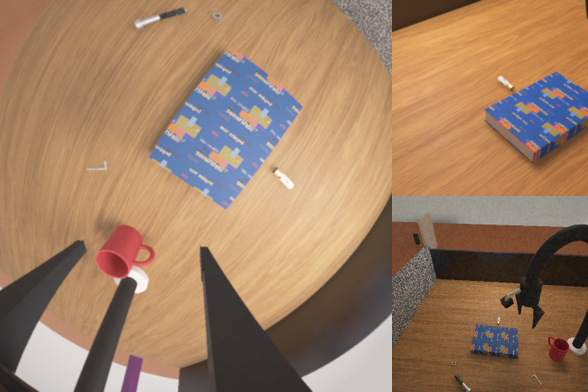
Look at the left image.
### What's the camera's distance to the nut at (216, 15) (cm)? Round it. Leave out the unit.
20

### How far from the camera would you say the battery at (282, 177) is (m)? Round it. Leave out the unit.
0.30

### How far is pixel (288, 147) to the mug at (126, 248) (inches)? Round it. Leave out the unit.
14

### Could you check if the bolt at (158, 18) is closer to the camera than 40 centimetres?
Yep

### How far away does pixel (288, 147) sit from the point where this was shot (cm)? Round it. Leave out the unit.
29

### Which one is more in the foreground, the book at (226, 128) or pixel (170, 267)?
book at (226, 128)

